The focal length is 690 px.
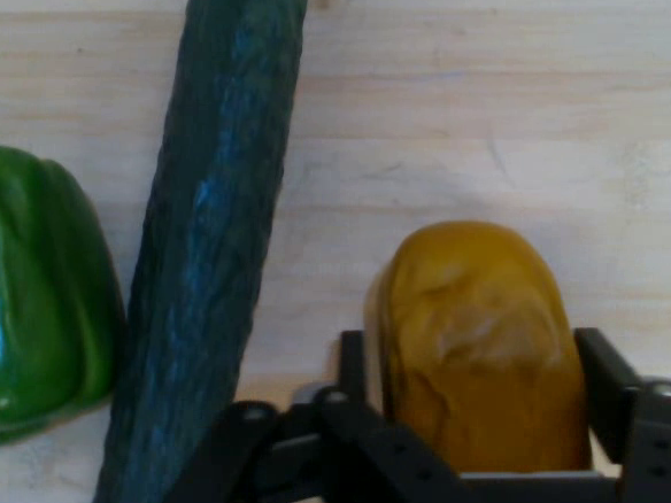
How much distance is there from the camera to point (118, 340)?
0.22 m

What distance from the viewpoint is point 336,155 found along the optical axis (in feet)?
0.80

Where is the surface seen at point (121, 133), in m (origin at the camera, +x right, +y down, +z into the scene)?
(-0.077, -0.042, 0.250)

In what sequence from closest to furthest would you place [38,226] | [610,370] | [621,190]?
1. [610,370]
2. [38,226]
3. [621,190]

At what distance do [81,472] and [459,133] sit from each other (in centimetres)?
17.1

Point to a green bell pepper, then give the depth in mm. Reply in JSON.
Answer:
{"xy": [30, 314], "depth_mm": 188}

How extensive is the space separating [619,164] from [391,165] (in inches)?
3.04

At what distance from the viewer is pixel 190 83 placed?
214mm

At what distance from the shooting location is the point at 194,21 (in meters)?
0.22

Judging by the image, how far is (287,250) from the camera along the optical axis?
0.24m

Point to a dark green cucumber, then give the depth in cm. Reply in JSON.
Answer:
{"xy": [215, 256], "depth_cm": 20.3}

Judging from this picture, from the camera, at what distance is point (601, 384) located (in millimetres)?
162

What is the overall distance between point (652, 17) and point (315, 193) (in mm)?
134

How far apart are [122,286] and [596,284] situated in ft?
0.52

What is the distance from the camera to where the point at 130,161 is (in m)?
0.25

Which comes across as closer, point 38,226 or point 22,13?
point 38,226

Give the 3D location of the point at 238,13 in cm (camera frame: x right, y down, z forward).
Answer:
(-2.9, -7.2, 21.1)

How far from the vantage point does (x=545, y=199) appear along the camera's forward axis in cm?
23.7

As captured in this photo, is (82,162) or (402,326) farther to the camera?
(82,162)

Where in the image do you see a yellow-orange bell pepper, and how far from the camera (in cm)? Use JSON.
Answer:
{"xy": [478, 337], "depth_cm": 17.3}
